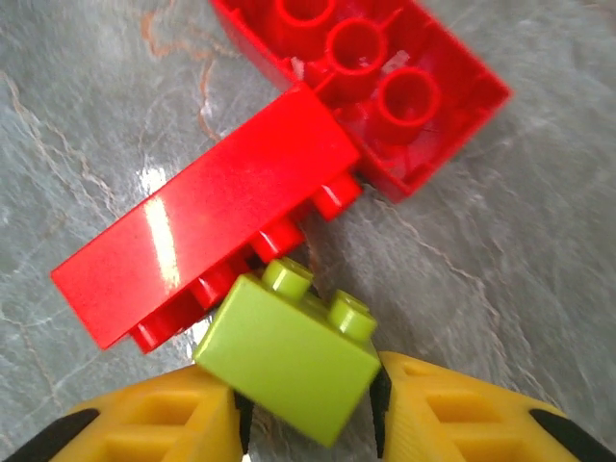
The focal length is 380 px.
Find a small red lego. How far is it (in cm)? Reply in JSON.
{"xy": [148, 278], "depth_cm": 7.3}
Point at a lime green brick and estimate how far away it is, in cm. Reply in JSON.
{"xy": [295, 353], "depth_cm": 7.0}
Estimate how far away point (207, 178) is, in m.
0.073
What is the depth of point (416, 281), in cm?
10.1
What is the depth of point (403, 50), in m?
0.092
